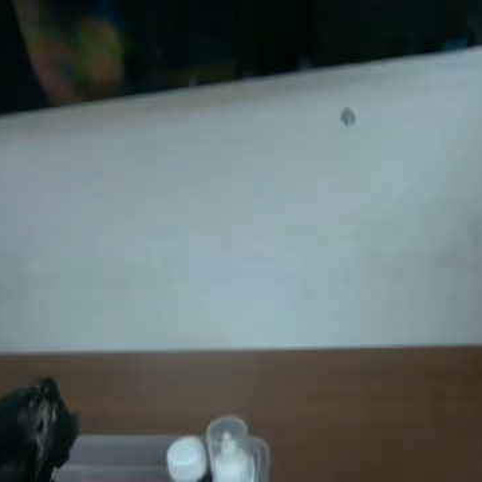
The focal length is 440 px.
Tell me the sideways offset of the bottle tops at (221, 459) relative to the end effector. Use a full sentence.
The left/right displacement of the bottle tops at (221, 459) relative to the tool tip is 3.8 centimetres to the left.
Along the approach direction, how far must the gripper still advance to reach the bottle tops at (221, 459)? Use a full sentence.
Looking down the gripper's axis, the fingertips are behind the bottle tops at (221, 459) by 15.6 centimetres.
